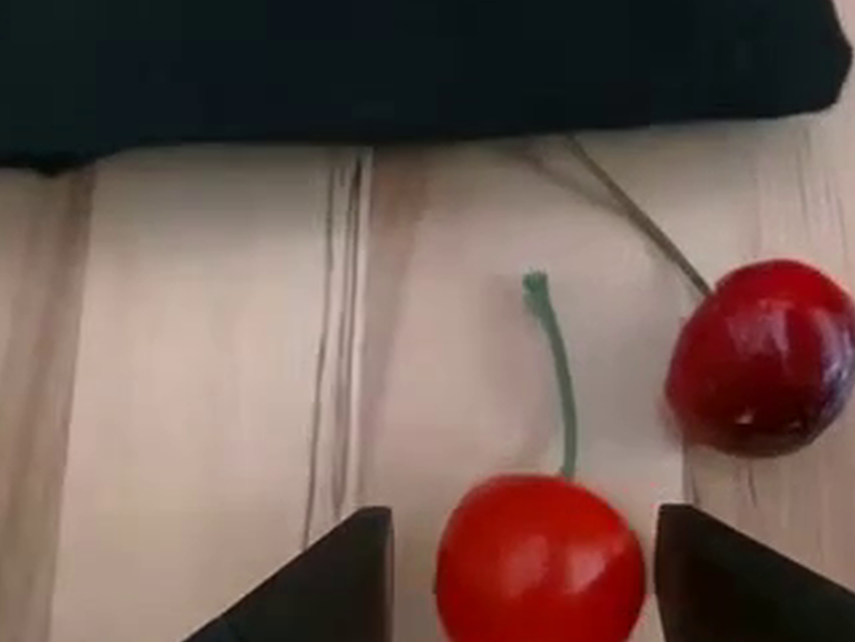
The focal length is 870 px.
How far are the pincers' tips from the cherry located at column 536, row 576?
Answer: 1.1 cm.
